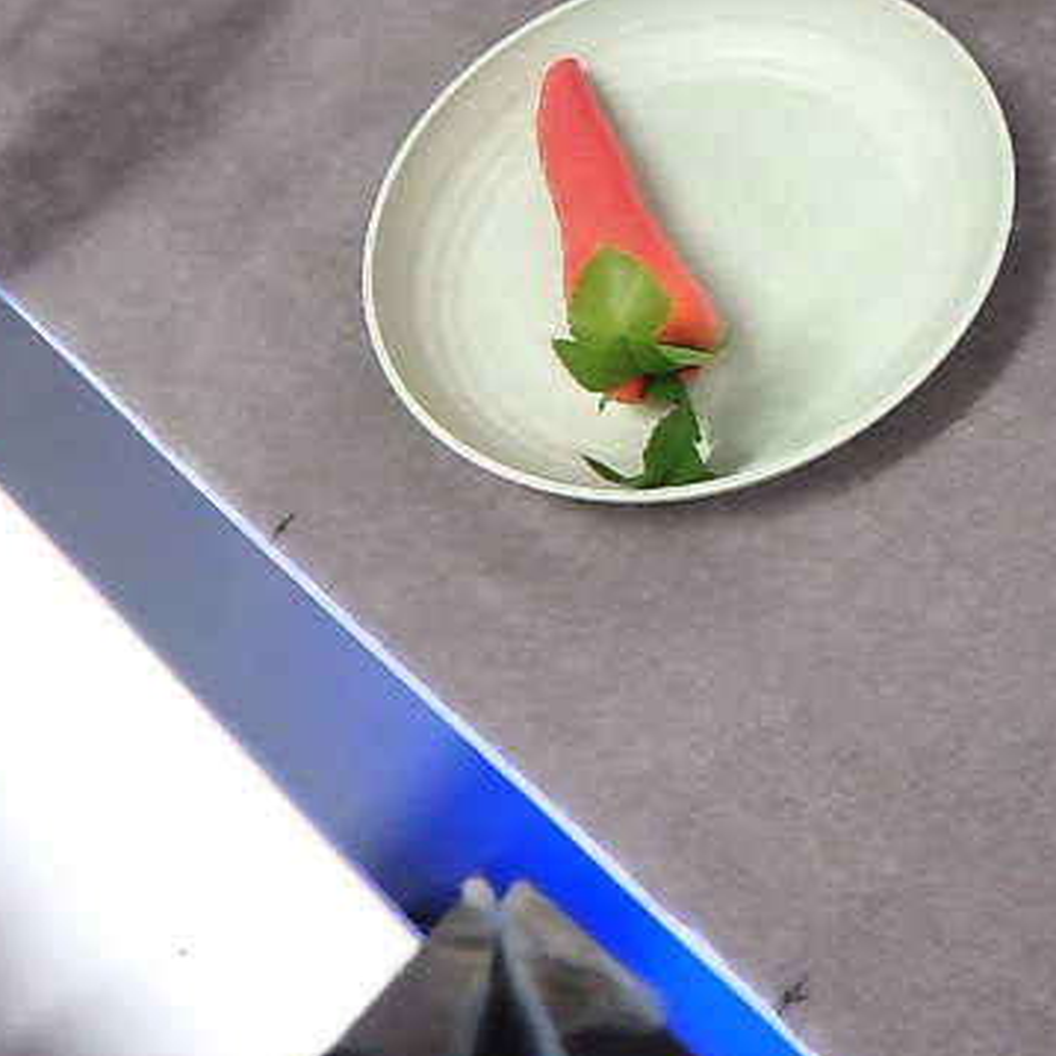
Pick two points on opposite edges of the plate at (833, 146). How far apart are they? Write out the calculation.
Physical size: about 19.9 cm
Edge pixels: (367, 237), (1007, 237)
Apparent size = 1007 - 367 = 640 px
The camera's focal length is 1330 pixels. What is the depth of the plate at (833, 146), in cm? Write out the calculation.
Depth = focal length * physical size / apparent size = 1330 * 19.9 / 640 = 41.4 cm
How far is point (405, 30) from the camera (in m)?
0.50
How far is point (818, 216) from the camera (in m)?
0.42
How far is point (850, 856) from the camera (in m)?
0.35
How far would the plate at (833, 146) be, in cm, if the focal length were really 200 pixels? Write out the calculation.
Depth = focal length * physical size / apparent size = 200 * 19.9 / 640 = 6.2 cm
